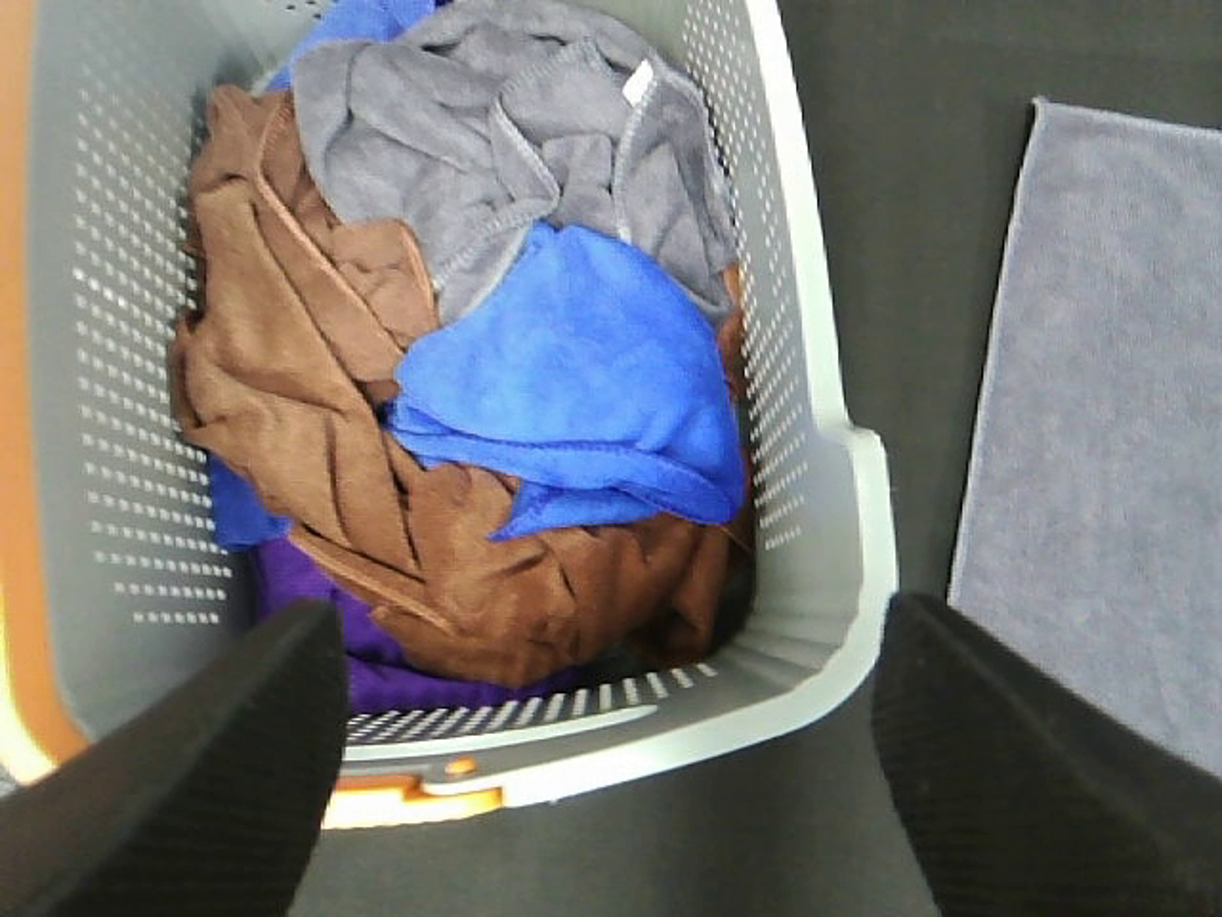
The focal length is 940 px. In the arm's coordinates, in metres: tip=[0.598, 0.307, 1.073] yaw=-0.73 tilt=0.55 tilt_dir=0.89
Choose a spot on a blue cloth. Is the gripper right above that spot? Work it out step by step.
Blue cloth: pixel (579, 386)
Where the gripper would land: (611, 618)
Gap right in the picture ≈ -0.016 m
Gap up in the picture ≈ 0.099 m
Picture right, in the arm's axes = (cos(yaw), sin(yaw)) = (cos(-0.73), sin(-0.73)) = (0.745, -0.667)
Picture up, in the arm's axes = (-sin(yaw), cos(yaw)) = (0.667, 0.745)
Move = gap right · picture right + gap up · picture up = -0.016 · (0.745, -0.667) + 0.099 · (0.667, 0.745) = (0.054, 0.084) m
New position = tip + move = (0.598, 0.307) + (0.054, 0.084) = (0.652, 0.391) m
Length of the move = √(0.054² + 0.084²) = 0.100 m
Lined up (within 0.02 m)? 0.100 ≥ 0.02, so no
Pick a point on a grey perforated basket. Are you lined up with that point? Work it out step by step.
Grey perforated basket: pixel (125, 600)
Where the gripper would land: (611, 618)
Gap right in the picture ≈ -0.170 m
Gap up in the picture ≈ 0.006 m
Picture right, in the arm's axes = (cos(yaw), sin(yaw)) = (cos(-0.73), sin(-0.73)) = (0.745, -0.667)
Picture up, in the arm's axes = (-sin(yaw), cos(yaw)) = (0.667, 0.745)
Move = gap right · picture right + gap up · picture up = -0.170 · (0.745, -0.667) + 0.006 · (0.667, 0.745) = (-0.123, 0.118) m
New position = tip + move = (0.598, 0.307) + (-0.123, 0.118) = (0.475, 0.425) m
Length of the move = √((-0.123)² + 0.118²) = 0.170 m
Lined up (within 0.02 m)? 0.170 ≥ 0.02, so no
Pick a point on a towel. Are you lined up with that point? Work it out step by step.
Towel: pixel (506, 115)
Where the gripper would land: (611, 618)
Gap right in the picture ≈ -0.052 m
Gap up in the picture ≈ 0.231 m
Picture right, in the arm's axes = (cos(yaw), sin(yaw)) = (cos(-0.73), sin(-0.73)) = (0.745, -0.667)
Picture up, in the arm's axes = (-sin(yaw), cos(yaw)) = (0.667, 0.745)
Move = gap right · picture right + gap up · picture up = -0.052 · (0.745, -0.667) + 0.231 · (0.667, 0.745) = (0.115, 0.207) m
New position = tip + move = (0.598, 0.307) + (0.115, 0.207) = (0.713, 0.514) m
Length of the move = √(0.115² + 0.207²) = 0.237 m
Lined up (within 0.02 m)? 0.237 ≥ 0.02, so no
